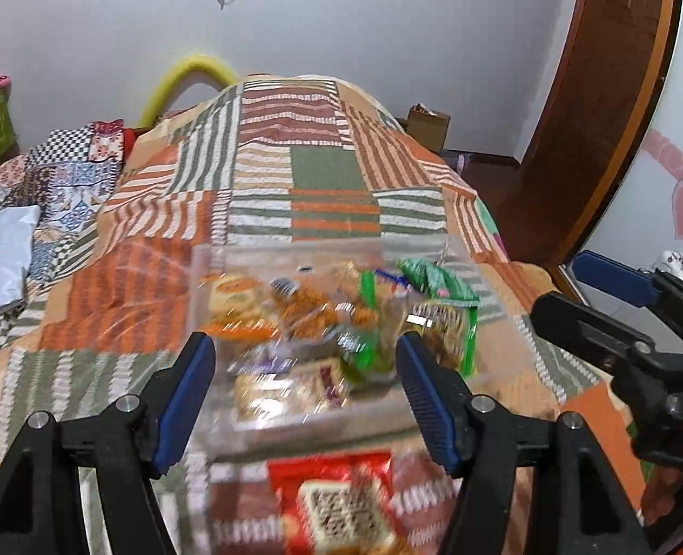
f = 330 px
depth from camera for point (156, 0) 82.4 cm.
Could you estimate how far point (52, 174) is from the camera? 60.7 cm.
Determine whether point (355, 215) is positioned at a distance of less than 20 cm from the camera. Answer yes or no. No.
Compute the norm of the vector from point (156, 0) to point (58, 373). 143.6 cm.
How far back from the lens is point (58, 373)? 20.6 cm.
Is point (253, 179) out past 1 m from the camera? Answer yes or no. No.
